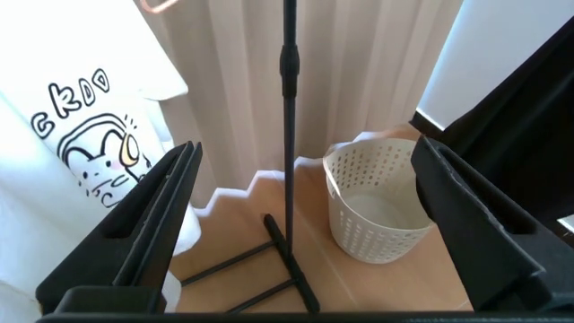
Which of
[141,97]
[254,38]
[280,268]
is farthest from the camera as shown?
[280,268]

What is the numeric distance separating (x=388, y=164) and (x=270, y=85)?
1.816ft

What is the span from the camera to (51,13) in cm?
34.9

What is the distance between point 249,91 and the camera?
1.038 metres

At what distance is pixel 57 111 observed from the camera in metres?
0.363

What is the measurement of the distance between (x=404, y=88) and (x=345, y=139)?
1.195 feet

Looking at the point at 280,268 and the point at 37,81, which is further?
the point at 280,268

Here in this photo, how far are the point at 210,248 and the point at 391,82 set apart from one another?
105.1 cm

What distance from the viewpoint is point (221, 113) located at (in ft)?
3.298

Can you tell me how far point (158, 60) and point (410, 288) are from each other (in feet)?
3.496

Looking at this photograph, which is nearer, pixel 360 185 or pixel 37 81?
pixel 37 81

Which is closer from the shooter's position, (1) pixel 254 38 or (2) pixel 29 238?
(2) pixel 29 238

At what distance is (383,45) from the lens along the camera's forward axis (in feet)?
3.711

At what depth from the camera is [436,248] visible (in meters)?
1.144

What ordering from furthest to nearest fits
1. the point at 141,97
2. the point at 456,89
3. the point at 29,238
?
the point at 456,89 > the point at 141,97 > the point at 29,238

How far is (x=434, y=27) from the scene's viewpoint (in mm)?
1186

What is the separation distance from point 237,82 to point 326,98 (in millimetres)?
397

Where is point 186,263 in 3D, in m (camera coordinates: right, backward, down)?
(-0.372, -1.122, 0.389)

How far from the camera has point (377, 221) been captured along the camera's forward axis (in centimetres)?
121.0

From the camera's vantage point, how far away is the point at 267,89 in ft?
3.427

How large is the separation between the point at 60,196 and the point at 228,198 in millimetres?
958

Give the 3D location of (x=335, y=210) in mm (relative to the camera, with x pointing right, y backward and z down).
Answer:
(167, -958, 158)

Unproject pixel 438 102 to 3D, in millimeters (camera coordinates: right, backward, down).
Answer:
(758, -1443, -291)
